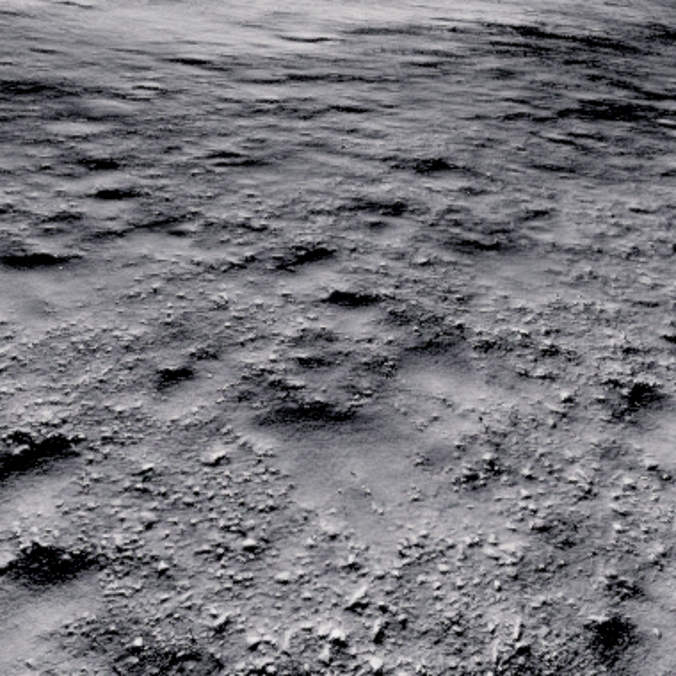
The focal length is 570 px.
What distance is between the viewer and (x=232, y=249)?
7405mm

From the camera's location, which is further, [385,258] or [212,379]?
[385,258]

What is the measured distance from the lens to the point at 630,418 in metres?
5.78

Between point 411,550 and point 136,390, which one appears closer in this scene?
point 411,550

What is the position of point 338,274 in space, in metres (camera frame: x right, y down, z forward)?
(0.00, -0.82, 7.22)

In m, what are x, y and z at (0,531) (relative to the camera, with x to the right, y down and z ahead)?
(-2.46, 1.39, 4.14)

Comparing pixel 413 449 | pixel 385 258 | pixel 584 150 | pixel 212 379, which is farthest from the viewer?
pixel 584 150

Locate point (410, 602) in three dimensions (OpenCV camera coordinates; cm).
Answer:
(50, 184, 411)

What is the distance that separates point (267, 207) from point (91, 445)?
15.6 ft

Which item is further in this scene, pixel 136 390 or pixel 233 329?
pixel 233 329

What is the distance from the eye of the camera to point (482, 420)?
5.53m

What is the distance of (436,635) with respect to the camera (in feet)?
13.0

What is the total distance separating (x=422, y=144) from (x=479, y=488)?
803cm

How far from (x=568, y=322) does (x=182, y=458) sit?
4790 mm

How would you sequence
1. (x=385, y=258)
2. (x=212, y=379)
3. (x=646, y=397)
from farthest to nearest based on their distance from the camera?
(x=385, y=258) → (x=646, y=397) → (x=212, y=379)

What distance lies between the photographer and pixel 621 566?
14.8ft

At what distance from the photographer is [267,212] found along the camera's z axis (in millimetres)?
8302

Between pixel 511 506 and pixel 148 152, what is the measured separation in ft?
26.7

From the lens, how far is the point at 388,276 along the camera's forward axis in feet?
24.0

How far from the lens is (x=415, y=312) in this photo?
6.78m

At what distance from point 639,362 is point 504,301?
1632 millimetres

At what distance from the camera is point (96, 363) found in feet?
18.2

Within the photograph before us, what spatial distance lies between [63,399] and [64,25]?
49.3 ft
